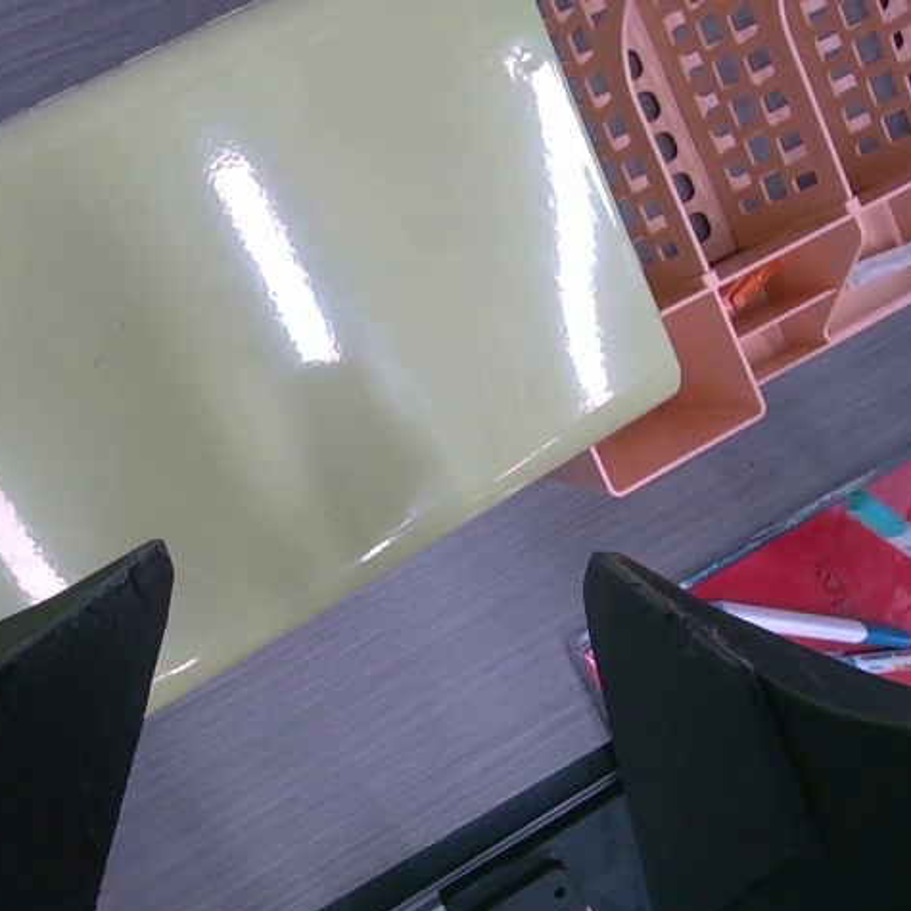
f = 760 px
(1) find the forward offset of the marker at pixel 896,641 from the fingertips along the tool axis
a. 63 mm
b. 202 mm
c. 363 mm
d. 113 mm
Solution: d
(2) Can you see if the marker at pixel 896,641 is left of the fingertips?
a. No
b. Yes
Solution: a
